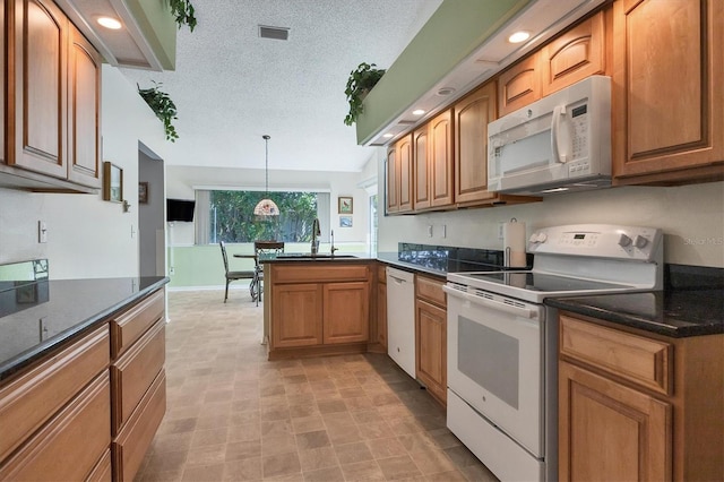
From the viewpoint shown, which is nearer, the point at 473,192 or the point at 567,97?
the point at 567,97

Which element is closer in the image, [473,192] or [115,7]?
[115,7]

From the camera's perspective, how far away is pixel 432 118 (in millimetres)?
2879

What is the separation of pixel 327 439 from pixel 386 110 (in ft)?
7.99

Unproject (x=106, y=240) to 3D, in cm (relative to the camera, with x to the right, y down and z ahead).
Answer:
(-191, 0, 284)

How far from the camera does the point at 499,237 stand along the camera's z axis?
260 cm

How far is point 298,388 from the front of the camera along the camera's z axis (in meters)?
2.76

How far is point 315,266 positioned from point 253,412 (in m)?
1.32

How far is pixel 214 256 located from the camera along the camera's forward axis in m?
7.21

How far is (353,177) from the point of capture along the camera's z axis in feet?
25.9

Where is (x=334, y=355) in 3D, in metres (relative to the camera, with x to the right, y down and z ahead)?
(-0.26, 1.06, 3.49)

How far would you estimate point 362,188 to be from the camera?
7785 millimetres

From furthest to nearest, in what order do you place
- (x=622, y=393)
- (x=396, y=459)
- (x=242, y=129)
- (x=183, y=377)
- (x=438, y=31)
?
1. (x=242, y=129)
2. (x=183, y=377)
3. (x=438, y=31)
4. (x=396, y=459)
5. (x=622, y=393)

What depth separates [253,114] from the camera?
17.6ft

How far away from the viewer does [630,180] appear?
56.7 inches

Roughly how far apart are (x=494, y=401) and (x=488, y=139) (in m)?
1.37

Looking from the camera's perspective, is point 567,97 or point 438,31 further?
point 438,31

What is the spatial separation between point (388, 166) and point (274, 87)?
1970 mm

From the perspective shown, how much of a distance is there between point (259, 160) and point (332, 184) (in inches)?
60.7

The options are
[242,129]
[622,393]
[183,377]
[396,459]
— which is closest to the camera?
[622,393]

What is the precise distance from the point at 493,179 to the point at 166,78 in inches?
161

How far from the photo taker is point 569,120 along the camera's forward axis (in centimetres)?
156

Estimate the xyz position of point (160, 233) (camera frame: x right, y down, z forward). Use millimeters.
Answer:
(-2519, -92, 4730)
